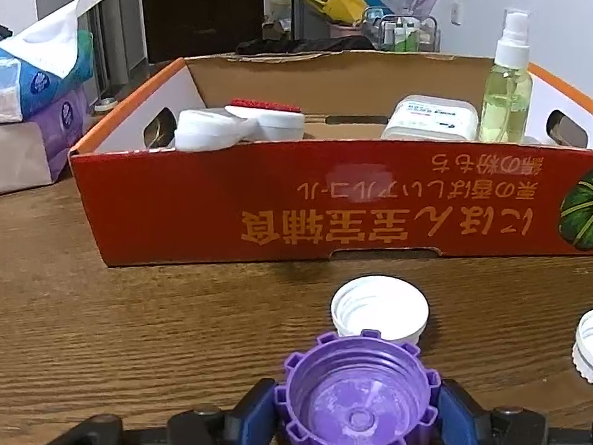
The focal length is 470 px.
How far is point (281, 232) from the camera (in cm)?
23.6
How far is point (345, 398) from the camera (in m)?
0.154
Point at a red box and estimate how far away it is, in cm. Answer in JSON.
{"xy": [332, 190], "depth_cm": 22.1}
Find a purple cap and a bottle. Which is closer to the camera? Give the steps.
Purple cap: pixel (353, 401), depth ≈ 15.4 cm
Bottle: pixel (507, 91), depth ≈ 28.2 cm
Compare the depths: 15.4 < 28.2
Closer to the camera: purple cap
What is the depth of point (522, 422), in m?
0.098
